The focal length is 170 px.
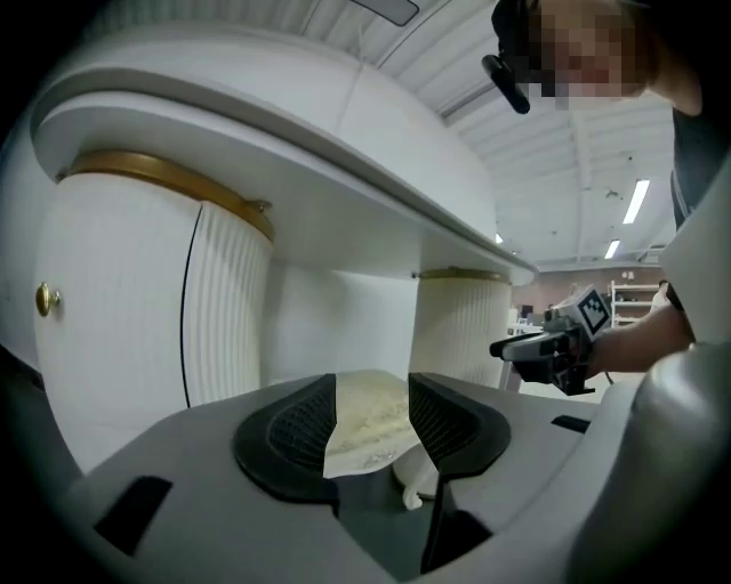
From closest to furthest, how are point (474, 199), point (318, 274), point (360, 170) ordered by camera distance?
point (360, 170), point (318, 274), point (474, 199)

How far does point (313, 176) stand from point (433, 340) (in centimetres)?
42.9

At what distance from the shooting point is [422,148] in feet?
3.297

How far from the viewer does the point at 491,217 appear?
162.9 cm

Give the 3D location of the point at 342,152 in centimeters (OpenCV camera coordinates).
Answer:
(-2.2, -11.6, 11.7)

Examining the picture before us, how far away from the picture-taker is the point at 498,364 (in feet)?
1.247

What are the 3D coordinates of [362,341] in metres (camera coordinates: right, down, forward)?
(-0.028, 0.210, 0.732)

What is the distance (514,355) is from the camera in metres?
0.183

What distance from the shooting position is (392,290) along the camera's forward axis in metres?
0.809

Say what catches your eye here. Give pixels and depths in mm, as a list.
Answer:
- stool [368, 426]: 244 mm

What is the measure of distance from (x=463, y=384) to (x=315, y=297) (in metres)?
0.610

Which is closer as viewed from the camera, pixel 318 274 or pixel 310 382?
pixel 310 382

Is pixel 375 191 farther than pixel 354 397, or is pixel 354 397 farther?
pixel 354 397

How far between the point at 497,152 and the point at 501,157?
13.2cm

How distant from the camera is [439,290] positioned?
0.428 meters

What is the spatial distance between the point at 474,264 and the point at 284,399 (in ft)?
1.330

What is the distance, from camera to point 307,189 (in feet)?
0.500

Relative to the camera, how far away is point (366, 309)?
743 millimetres
